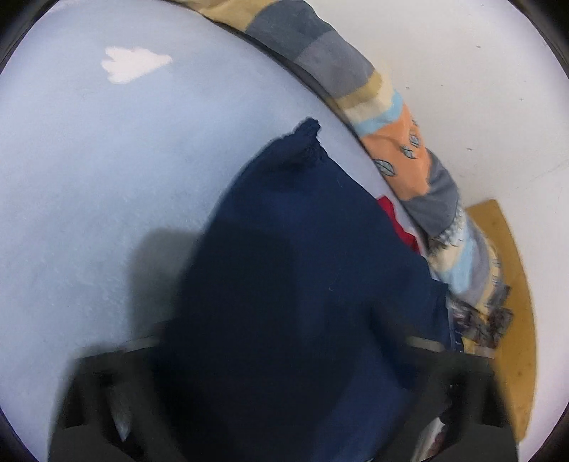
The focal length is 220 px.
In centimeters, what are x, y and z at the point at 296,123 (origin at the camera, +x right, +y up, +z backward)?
(1.8, 15.0, -26.5)

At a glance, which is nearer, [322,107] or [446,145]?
[322,107]

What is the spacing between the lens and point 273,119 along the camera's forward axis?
23.1 centimetres

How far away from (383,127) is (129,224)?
0.46 m

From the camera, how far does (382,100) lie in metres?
0.35

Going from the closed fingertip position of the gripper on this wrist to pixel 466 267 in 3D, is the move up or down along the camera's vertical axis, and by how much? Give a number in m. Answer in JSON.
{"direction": "down", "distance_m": 0.069}

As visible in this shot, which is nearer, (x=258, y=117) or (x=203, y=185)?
(x=203, y=185)

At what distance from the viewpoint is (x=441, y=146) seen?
0.80 metres

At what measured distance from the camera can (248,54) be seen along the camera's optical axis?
0.898 feet

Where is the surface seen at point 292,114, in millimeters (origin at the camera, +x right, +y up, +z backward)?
(14, 171, -273)

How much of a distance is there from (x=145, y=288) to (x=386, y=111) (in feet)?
1.58

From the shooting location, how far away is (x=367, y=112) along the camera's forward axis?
36.4 centimetres

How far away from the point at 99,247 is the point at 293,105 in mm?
306

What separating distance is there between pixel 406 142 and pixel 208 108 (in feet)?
1.38

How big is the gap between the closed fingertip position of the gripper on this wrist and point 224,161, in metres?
0.11

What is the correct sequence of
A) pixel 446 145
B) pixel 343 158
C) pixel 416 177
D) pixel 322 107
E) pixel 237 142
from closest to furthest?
pixel 237 142 < pixel 343 158 < pixel 322 107 < pixel 416 177 < pixel 446 145

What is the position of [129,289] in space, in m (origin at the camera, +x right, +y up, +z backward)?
(-0.075, -0.026, -0.086)

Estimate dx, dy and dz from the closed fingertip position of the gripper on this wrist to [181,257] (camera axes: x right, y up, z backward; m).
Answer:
(-0.056, 0.023, 0.019)

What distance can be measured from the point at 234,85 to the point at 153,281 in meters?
0.23

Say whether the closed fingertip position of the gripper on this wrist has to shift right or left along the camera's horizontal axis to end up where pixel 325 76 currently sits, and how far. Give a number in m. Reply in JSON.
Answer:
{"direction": "right", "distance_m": 0.082}

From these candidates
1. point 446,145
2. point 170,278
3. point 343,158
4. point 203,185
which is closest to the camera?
point 170,278

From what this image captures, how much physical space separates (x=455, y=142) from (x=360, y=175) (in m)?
0.90

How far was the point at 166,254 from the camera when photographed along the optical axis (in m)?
0.11

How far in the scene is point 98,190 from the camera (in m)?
0.09

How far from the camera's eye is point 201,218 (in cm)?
12.8

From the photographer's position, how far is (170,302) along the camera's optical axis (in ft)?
0.32
